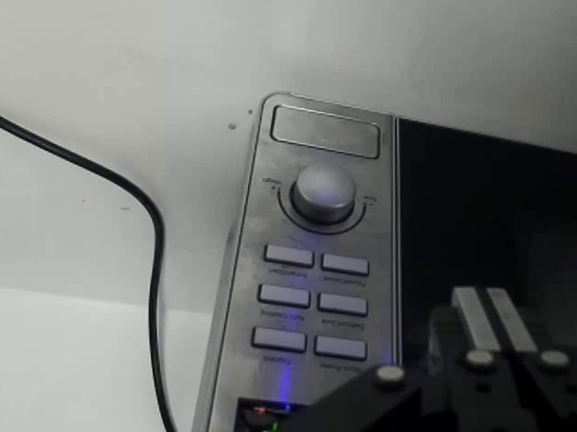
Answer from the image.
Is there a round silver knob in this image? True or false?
true
